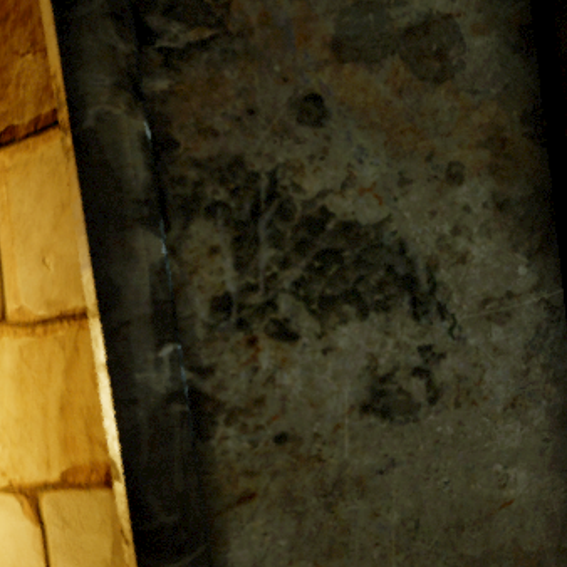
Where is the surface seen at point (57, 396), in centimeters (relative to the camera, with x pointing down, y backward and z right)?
(22, -100, -44)

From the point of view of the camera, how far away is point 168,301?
652 millimetres

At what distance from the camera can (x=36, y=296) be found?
1.04m

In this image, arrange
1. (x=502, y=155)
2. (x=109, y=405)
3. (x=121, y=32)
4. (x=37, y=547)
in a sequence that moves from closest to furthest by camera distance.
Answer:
(x=109, y=405) < (x=121, y=32) < (x=502, y=155) < (x=37, y=547)

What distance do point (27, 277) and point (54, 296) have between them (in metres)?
0.08

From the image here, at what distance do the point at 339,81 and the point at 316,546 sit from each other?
634 millimetres

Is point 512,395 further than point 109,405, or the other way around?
point 512,395

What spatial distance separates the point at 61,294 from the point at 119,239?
45 cm

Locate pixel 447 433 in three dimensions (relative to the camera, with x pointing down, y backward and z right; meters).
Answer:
(0.22, -0.77, 0.24)

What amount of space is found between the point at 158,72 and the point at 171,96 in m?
0.03

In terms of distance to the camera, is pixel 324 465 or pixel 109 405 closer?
pixel 109 405

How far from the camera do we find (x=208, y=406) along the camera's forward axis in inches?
26.2

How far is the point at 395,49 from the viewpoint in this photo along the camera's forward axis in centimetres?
84

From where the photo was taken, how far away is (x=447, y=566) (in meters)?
0.74

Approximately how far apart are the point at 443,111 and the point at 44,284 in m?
0.76

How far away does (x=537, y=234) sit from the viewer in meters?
0.88

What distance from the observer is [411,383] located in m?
0.77

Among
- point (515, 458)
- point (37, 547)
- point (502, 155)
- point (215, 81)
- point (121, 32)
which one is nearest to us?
point (121, 32)

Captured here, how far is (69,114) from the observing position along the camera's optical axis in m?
0.65

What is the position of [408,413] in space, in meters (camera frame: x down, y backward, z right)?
(0.19, -0.76, 0.18)

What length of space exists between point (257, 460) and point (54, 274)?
0.59 metres

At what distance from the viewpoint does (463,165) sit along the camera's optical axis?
853mm

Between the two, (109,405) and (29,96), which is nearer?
(109,405)
